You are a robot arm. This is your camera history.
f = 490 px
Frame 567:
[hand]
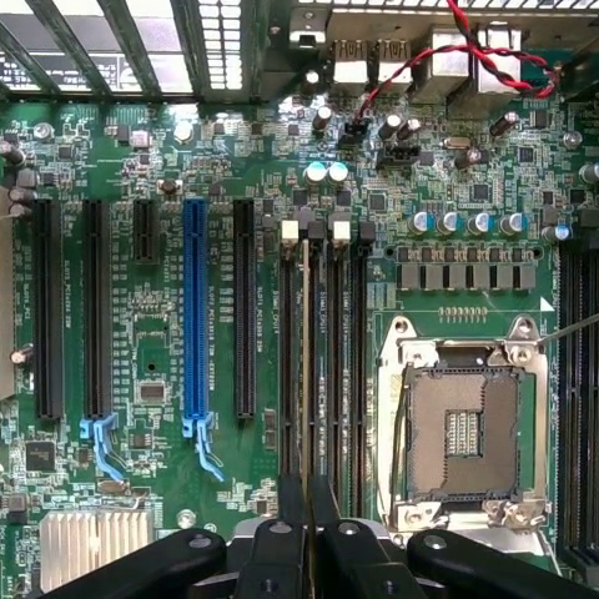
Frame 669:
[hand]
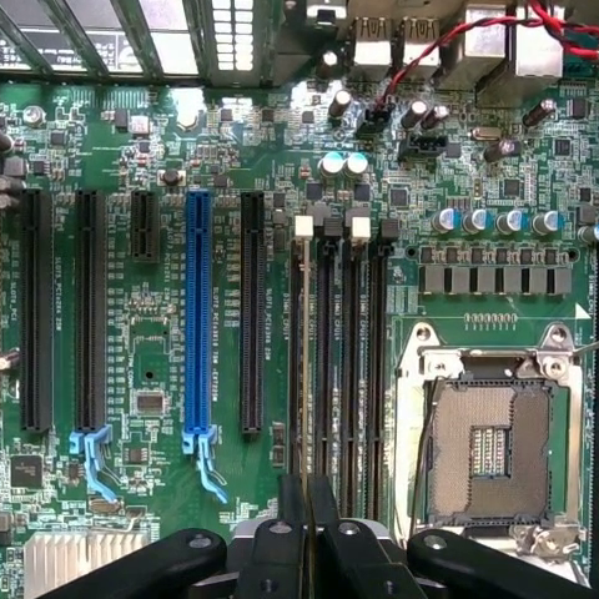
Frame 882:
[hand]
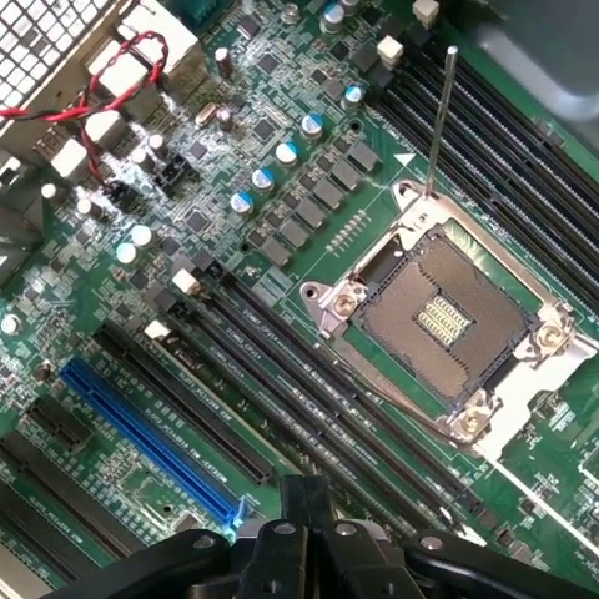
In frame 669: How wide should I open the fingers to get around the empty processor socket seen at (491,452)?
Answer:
4.8 centimeters.
